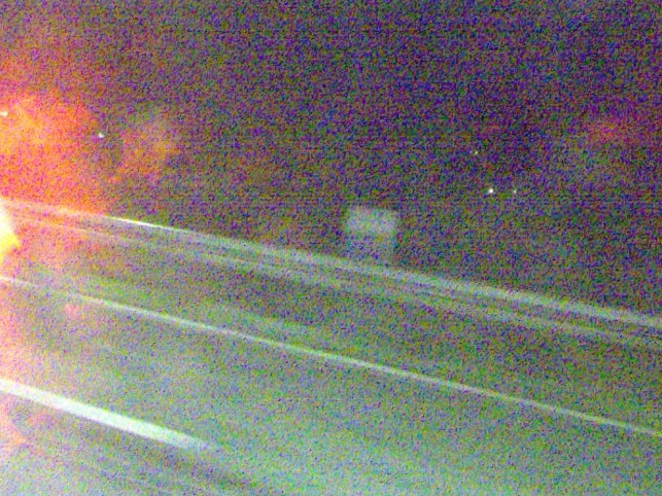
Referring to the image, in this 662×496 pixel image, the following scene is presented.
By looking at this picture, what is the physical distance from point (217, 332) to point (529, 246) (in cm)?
664

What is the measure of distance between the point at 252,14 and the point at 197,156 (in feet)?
8.27

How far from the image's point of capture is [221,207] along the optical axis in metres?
15.5

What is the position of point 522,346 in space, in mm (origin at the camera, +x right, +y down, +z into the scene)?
(2341, 1150, 12591)

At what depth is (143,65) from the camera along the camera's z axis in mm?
16009

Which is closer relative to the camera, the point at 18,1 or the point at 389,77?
the point at 389,77

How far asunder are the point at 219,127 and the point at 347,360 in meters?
8.95

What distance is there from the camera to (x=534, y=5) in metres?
45.3

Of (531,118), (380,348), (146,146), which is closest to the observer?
(380,348)

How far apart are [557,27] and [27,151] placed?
50.2 feet

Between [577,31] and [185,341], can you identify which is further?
[577,31]

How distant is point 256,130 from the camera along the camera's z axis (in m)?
15.1

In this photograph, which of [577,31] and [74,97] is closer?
[74,97]

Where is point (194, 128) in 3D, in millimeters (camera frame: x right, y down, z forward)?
(-2143, -1801, 15711)

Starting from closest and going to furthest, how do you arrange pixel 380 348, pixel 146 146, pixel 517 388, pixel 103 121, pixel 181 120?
1. pixel 517 388
2. pixel 380 348
3. pixel 181 120
4. pixel 146 146
5. pixel 103 121

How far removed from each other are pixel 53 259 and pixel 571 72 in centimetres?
3806

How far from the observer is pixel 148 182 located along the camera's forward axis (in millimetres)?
15752

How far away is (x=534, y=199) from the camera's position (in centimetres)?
1238

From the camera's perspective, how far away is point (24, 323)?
28.8 feet

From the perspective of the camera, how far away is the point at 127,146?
16.1 metres

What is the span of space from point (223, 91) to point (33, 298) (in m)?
7.44

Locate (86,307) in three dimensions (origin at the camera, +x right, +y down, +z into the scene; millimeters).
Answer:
(-2510, 577, 10430)

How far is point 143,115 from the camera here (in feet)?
54.1
